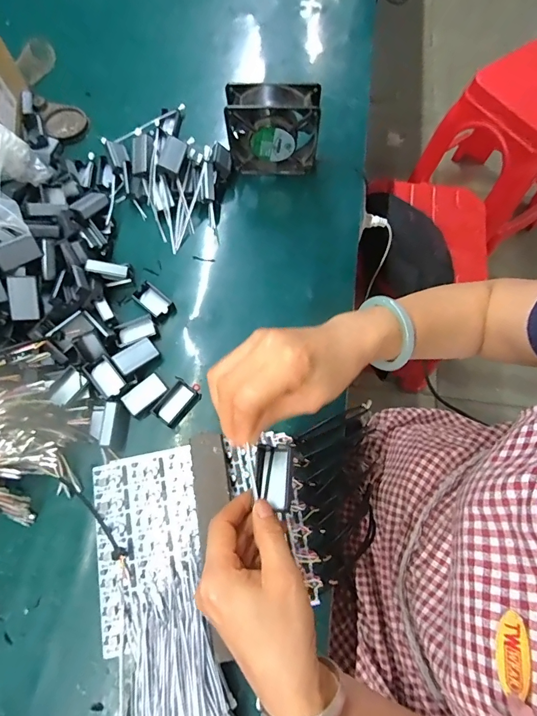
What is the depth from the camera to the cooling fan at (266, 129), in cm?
54.1
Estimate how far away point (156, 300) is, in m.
0.52
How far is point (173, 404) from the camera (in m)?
0.47
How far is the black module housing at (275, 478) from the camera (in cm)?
32.7
